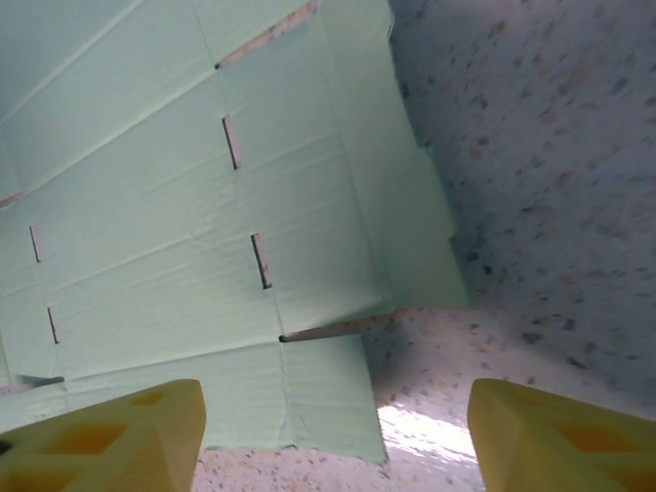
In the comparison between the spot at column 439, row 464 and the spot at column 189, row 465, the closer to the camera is the spot at column 189, row 465.
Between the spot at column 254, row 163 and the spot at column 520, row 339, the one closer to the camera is the spot at column 520, row 339.
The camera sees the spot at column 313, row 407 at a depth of 14 cm.
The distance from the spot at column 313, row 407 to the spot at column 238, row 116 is 11 cm.
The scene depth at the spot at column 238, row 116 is 15 cm.
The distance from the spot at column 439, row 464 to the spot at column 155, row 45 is 19 cm.
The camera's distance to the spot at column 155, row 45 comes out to 16 cm.
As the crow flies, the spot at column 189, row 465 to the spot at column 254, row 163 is 10 cm.
